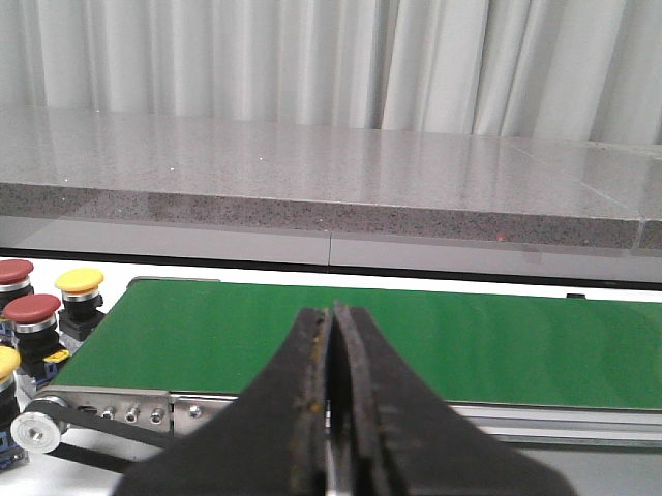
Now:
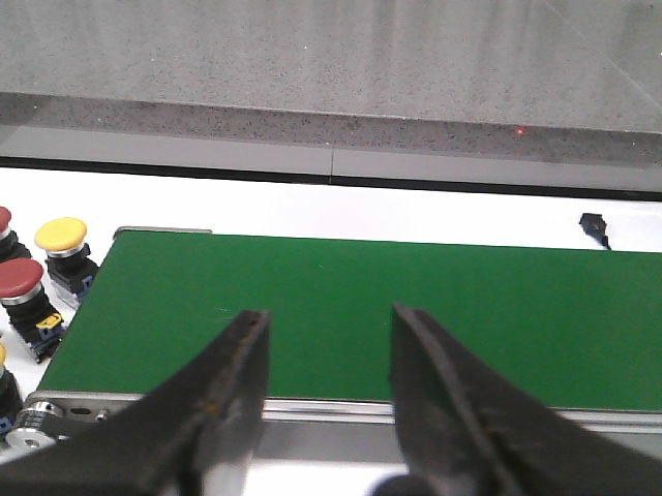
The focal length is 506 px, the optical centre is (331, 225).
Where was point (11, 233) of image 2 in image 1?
[29, 286]
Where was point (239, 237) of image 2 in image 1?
[246, 285]
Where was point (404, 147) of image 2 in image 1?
[396, 234]
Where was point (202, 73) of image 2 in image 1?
[215, 177]
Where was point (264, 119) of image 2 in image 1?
[269, 207]
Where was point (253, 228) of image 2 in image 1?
hidden
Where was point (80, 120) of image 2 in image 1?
[101, 211]
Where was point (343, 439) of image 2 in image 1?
hidden
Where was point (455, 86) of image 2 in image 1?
[438, 188]
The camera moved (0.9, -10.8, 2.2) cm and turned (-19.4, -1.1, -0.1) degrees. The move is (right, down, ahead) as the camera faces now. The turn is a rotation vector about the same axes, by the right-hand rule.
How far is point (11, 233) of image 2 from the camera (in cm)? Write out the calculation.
Match in image 1: (29, 286)
Lens distortion: small
With the camera's turn undone = (29, 286) rotated by (19.4, 1.1, 0.1) degrees = (37, 112)
Disparity in y = 112 - 233 = -121 px
Pixels from centre = 112 - 225 = -113 px
Depth = (focal length × move down - pixels from centre × move ahead) / disparity = (506 × (-10.8) - (-113) × 2.2) / (-121) = (-5464.8 - (-248.6)) / (-121) = -5216.2 / (-121) = 43.1 cm
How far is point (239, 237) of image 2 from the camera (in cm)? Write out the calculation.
Match in image 1: (246, 285)
Lens distortion: small
With the camera's turn undone = (246, 285) rotated by (19.4, 1.1, 0.1) degrees = (255, 111)
Disparity in y = 111 - 237 = -126 px
Pixels from centre = 111 - 225 = -114 px
Depth = (focal length × move down - pixels from centre × move ahead) / disparity = (506 × (-10.8) - (-114) × 2.2) / (-126) = (-5464.8 - (-250.8)) / (-126) = -5214 / (-126) = 41.4 cm
